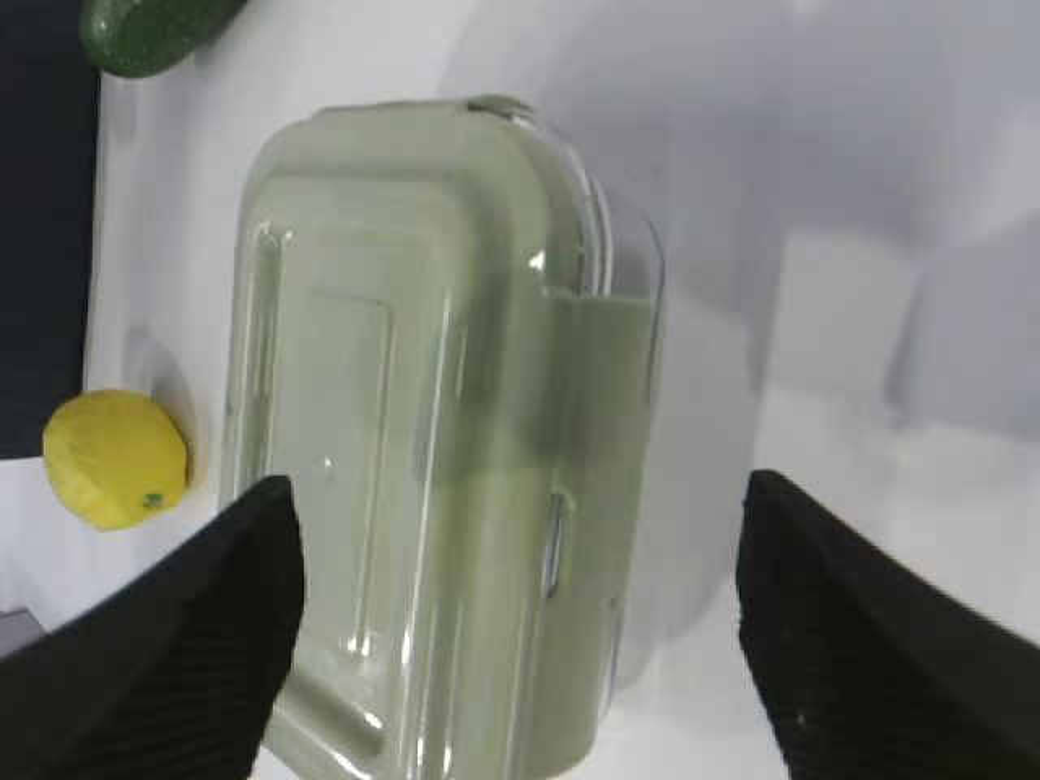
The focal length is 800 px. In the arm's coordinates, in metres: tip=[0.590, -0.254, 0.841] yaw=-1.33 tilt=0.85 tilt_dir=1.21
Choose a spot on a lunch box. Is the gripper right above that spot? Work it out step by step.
Lunch box: at (431, 437)
Going straight down, the gripper lands at: (600, 509)
Error right in the picture ≈ -0.023 m
Error up in the picture ≈ 0.012 m
Picture right, in the arm's axes = (cos(yaw), sin(yaw)) = (cos(-1.33), sin(-1.33)) = (0.238, -0.971)
Picture up, in the arm's axes = (-sin(yaw), cos(yaw)) = (0.971, 0.238)
Move = error right · picture right + error up · picture up = -0.023 · (0.238, -0.971) + 0.012 · (0.971, 0.238) = (0.006, 0.025) m
New position = tip + move = (0.590, -0.254) + (0.006, 0.025) = (0.596, -0.229) m
Length of the move = √(0.006² + 0.025²) = 0.026 m
Lined up (within 0.02 m)? 0.026 ≥ 0.02, so no
